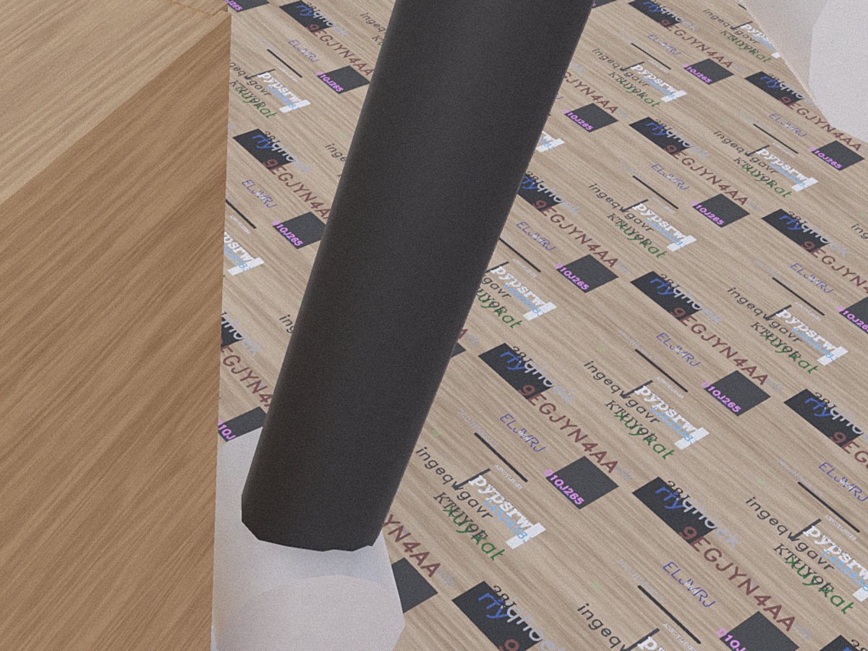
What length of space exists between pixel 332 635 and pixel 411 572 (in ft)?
0.72

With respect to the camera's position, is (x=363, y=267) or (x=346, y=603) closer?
(x=363, y=267)

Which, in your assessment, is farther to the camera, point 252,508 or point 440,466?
point 440,466

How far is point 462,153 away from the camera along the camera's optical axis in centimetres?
54.6

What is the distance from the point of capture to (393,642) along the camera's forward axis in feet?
2.35

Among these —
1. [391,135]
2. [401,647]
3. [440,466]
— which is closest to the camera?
[391,135]

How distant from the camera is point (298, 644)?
70.1 cm

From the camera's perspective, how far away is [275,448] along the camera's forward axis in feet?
2.17

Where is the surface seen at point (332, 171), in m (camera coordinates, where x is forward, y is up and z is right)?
(1.223, 0.127, -0.084)

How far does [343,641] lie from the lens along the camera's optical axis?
707 millimetres

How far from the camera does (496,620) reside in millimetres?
899

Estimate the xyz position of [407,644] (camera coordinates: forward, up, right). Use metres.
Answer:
(0.877, -0.189, -0.016)

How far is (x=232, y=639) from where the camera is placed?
2.252 feet

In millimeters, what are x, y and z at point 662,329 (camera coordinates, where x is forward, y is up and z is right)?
(1122, -3, 172)

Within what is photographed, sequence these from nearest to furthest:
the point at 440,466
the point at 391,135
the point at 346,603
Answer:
the point at 391,135, the point at 346,603, the point at 440,466

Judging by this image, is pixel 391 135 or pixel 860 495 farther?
pixel 860 495

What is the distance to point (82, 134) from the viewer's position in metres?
0.35

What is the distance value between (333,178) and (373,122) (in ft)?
2.16

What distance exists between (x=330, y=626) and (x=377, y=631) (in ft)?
0.08

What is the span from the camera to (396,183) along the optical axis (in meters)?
0.56

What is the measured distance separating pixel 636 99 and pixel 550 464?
1.582ft

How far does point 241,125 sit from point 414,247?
2.342ft
